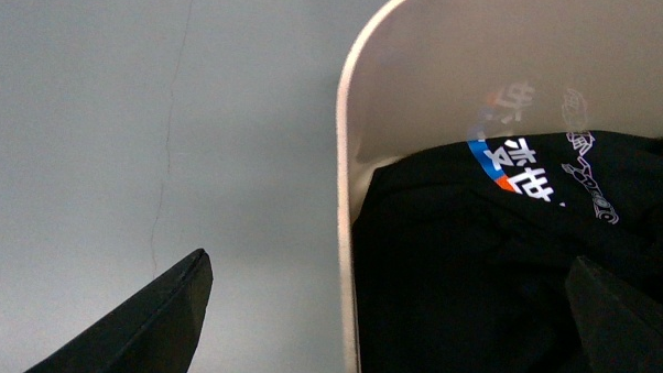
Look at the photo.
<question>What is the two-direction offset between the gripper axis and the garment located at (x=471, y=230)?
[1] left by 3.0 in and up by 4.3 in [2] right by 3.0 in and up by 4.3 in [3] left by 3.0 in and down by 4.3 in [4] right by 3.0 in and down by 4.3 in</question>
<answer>4</answer>
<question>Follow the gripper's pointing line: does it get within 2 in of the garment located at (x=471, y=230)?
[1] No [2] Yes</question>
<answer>1</answer>
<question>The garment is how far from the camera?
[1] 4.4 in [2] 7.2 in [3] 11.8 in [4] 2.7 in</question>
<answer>3</answer>
